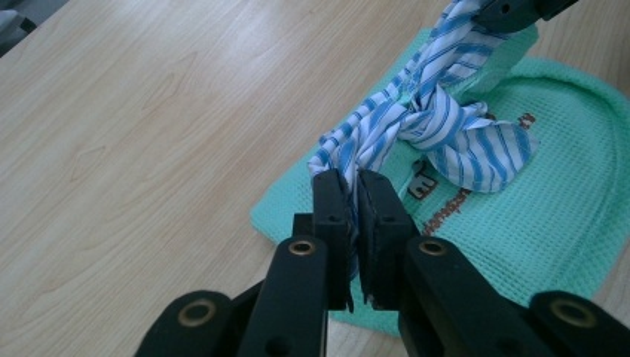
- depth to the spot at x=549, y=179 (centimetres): 16
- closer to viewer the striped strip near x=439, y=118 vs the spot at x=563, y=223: striped strip near x=439, y=118
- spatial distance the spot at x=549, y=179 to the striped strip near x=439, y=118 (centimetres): 10
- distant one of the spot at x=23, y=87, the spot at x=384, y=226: spot at x=23, y=87
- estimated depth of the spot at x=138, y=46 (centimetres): 27
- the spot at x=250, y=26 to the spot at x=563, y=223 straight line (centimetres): 24
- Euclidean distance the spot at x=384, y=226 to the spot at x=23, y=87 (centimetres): 34
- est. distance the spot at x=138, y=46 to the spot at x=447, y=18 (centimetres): 26
